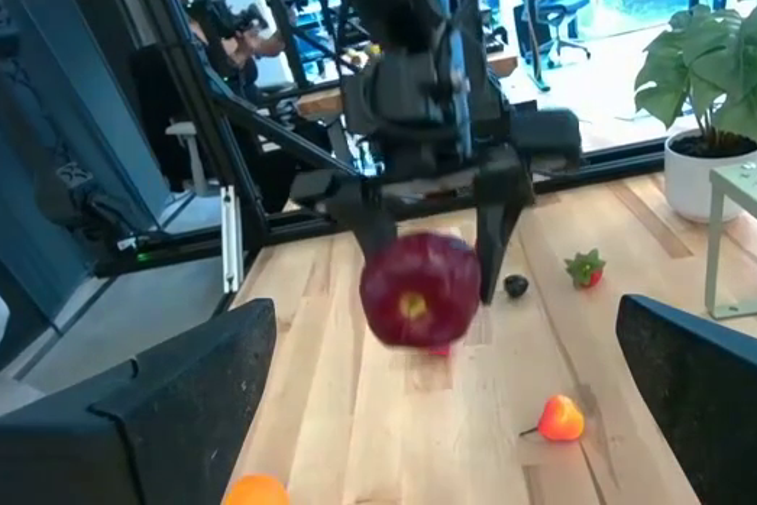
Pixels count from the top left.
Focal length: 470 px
How far do I need to slide sideways to line up with the dark fruit at (421, 275)? [cm] Left 0.7 centimetres
how far in front of the tool tip is the dark fruit at (421, 275), along the approach
[cm] About 11.5 centimetres
